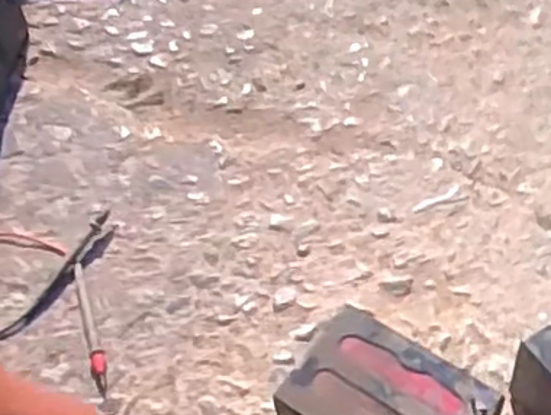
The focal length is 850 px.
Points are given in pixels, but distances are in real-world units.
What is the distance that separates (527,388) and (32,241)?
0.508 meters

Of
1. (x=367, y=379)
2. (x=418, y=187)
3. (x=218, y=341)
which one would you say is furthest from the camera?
(x=418, y=187)

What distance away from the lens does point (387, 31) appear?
103.8 cm

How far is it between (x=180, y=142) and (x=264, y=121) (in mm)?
98

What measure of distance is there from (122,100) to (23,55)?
0.151m

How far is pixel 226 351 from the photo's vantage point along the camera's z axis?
802 millimetres

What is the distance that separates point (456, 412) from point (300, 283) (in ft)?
0.805

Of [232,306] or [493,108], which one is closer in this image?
[232,306]

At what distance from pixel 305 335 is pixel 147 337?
14.8 centimetres

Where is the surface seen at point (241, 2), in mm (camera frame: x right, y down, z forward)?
(-44, -269, 1114)

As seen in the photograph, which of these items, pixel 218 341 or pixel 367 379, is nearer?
pixel 367 379

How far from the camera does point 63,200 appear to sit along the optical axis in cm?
92.2

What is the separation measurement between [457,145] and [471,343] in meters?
0.236

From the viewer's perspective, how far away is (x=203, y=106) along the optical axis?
989 mm

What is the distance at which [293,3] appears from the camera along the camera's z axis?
3.569 ft

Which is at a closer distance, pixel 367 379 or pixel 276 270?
pixel 367 379

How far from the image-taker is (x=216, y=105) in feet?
3.238

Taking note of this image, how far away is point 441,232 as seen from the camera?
855 mm

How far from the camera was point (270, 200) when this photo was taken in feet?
2.957

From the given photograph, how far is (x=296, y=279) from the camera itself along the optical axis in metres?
0.840

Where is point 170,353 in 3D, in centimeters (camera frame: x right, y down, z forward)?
(-9.6, 13.4, 80.3)

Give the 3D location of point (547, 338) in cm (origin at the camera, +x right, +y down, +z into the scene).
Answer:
(21.7, 10.5, 66.4)

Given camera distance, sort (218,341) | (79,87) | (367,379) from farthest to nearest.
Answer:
(79,87) > (218,341) > (367,379)
